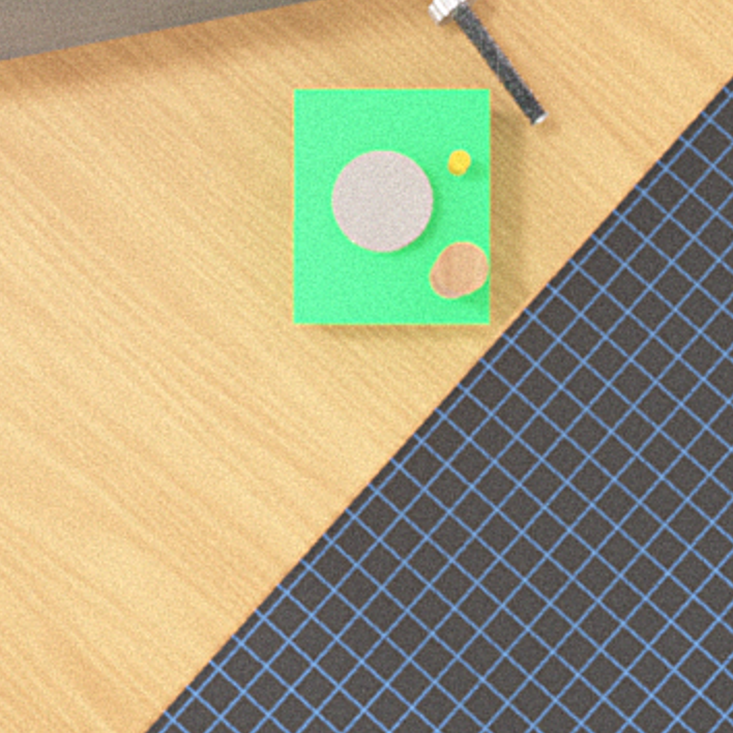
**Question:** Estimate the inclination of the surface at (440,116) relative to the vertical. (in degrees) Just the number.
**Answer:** 90

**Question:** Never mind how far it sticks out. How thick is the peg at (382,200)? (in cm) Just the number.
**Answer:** 3.2

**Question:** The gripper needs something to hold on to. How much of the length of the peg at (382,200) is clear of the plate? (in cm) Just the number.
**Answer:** 0.7

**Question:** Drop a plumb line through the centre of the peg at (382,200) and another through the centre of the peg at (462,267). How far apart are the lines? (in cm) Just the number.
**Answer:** 3.3

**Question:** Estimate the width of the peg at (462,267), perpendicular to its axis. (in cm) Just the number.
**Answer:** 1.4

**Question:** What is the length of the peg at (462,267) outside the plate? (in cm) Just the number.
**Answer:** 6.1

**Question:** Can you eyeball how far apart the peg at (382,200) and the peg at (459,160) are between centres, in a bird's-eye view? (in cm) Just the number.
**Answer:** 2.7

